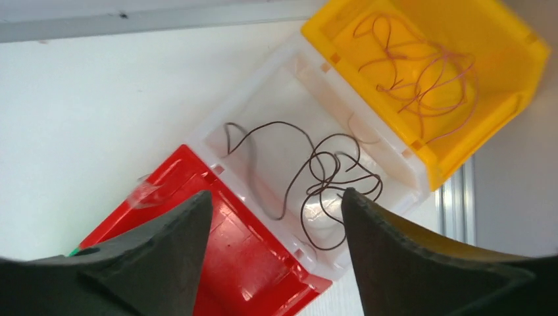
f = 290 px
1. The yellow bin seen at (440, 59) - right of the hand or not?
Yes.
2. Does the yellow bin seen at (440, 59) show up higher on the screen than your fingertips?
Yes.
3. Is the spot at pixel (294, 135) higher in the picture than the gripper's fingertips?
Yes.
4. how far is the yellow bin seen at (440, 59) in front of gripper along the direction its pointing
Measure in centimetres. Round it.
17 centimetres.
